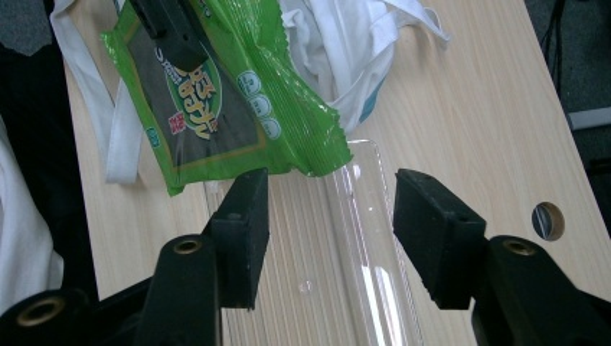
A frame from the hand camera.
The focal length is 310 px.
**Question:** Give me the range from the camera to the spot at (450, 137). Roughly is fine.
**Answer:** 39 cm

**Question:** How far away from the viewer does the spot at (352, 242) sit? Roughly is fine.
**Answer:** 34 cm

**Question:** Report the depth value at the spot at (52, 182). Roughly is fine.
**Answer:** 34 cm

